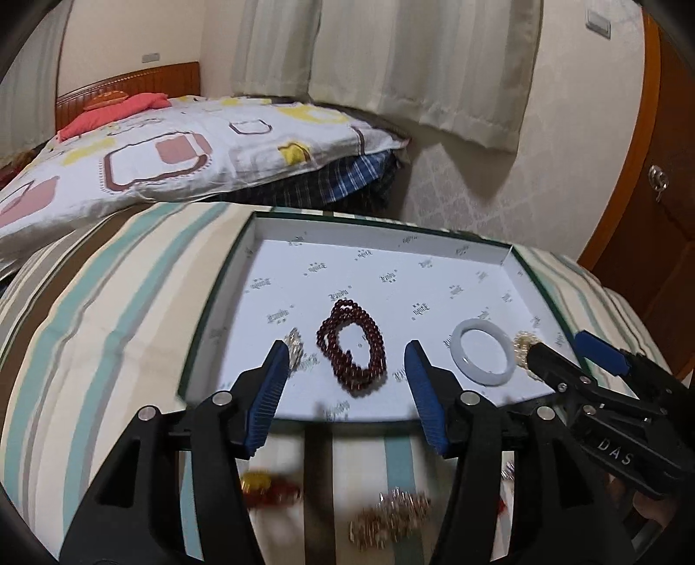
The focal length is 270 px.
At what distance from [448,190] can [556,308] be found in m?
0.73

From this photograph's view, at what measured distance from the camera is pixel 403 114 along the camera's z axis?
74.4 centimetres

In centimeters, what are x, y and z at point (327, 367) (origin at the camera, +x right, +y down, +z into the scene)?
(-1.4, 6.3, 18.6)

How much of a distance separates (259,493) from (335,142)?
0.76 m

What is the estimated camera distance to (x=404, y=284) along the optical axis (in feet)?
0.88

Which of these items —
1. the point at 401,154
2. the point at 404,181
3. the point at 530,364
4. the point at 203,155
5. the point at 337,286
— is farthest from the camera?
the point at 404,181

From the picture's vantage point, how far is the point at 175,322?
188mm

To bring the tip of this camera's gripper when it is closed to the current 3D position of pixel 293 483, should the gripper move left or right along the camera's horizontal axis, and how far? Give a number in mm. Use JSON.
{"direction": "left", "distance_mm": 31}

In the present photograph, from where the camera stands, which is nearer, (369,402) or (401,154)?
(369,402)

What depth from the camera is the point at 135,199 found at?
13.84 inches

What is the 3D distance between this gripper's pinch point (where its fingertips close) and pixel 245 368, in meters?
0.09

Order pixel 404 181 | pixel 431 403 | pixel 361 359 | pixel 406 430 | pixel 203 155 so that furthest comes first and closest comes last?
pixel 404 181 > pixel 203 155 > pixel 361 359 > pixel 406 430 > pixel 431 403

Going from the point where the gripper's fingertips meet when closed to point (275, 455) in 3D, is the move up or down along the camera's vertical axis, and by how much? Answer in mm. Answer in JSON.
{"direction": "down", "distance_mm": 70}

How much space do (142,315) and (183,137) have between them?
533 mm

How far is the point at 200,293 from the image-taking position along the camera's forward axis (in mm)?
218

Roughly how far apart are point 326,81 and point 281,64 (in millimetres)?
248

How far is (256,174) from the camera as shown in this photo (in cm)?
54.2

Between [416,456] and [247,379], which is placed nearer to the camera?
[247,379]

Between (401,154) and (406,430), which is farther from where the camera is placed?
(401,154)

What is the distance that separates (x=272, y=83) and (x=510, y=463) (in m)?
1.42

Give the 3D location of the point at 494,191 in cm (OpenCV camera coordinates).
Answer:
(47.9, -29.1, 74.2)

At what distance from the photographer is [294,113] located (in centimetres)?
77.2

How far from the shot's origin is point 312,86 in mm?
937

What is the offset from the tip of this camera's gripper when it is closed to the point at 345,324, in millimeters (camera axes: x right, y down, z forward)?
(-2, 2, 88)

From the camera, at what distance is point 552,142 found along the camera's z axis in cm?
53.5

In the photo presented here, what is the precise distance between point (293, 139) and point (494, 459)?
727 millimetres

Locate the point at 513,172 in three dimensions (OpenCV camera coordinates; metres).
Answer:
(0.519, -0.337, 0.672)
